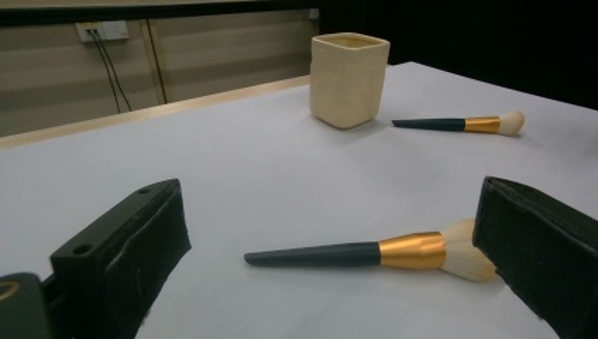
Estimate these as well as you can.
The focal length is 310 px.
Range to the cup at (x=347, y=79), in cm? 37.3 centimeters.
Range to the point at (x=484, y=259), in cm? 20.5 centimeters.
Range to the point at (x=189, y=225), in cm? 26.1 centimeters.
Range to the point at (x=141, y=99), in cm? 141.5 centimeters.
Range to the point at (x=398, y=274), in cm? 22.4 centimeters.
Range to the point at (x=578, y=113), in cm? 48.5 centimeters.
